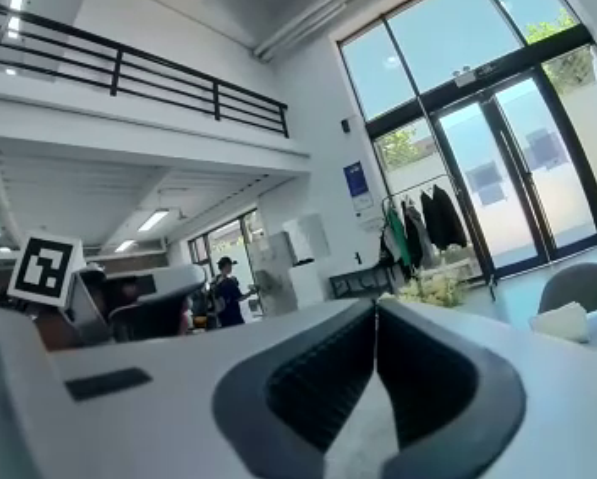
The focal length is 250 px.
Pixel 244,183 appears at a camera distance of 15.8 ft.
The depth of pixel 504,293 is 7.8 ft.
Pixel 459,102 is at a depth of 8.8 ft.
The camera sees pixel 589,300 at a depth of 1.8 ft.
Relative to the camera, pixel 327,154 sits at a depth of 12.6 ft.
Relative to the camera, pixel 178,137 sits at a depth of 8.9 ft.
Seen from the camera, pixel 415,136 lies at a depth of 10.5 ft.
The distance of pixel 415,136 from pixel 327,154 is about 4.6 ft.
